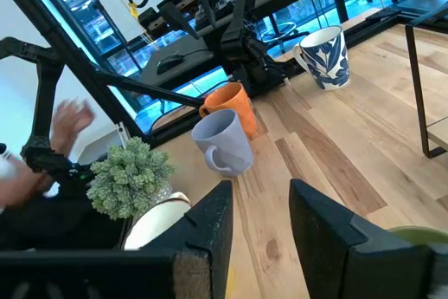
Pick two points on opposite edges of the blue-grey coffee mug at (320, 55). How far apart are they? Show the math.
Physical span ≈ 12.4 cm
Opposite edges: (315, 31), (327, 89)
Span in pixels = √((327 - 315)² + (89 - 31)²) = 59 px
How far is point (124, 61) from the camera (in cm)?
316.5
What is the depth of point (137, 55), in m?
3.114
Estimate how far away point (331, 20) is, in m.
3.082
